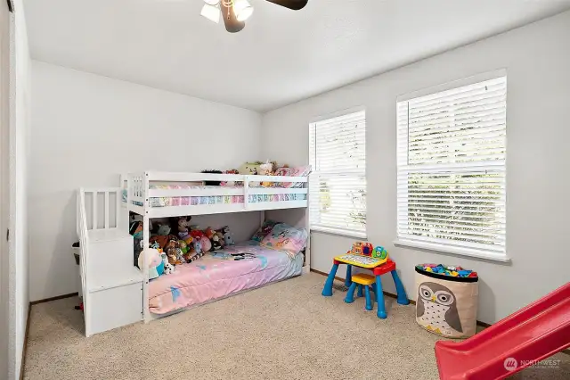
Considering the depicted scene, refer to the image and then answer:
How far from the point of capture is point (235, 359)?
1979mm

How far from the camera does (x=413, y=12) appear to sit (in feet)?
6.70

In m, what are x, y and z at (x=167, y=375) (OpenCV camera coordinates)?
(-0.72, 1.13, 1.81)

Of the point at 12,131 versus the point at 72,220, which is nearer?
the point at 12,131

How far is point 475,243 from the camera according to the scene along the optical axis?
8.28 ft

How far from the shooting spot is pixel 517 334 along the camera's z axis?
1645 millimetres

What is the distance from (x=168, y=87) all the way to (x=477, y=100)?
10.6ft

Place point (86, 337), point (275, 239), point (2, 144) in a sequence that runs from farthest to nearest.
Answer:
1. point (275, 239)
2. point (86, 337)
3. point (2, 144)

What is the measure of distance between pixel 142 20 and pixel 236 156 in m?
2.42

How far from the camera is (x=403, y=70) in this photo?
116 inches

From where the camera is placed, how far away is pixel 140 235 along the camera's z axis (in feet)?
9.81

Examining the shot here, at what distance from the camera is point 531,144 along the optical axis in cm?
222

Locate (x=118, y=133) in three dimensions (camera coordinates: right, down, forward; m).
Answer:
(-1.87, -0.64, 3.33)

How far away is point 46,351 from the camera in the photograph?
2.04m

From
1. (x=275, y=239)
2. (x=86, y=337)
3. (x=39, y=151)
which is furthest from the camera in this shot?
(x=275, y=239)

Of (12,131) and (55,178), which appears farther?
(55,178)

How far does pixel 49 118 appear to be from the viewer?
2920 millimetres

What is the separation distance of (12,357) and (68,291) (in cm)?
176

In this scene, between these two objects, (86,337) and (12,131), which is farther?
(86,337)

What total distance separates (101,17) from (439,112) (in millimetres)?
2831

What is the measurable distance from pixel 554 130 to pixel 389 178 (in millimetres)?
1320

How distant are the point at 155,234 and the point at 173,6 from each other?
2365 millimetres

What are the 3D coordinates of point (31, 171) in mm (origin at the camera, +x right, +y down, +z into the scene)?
(-2423, -175, 2836)
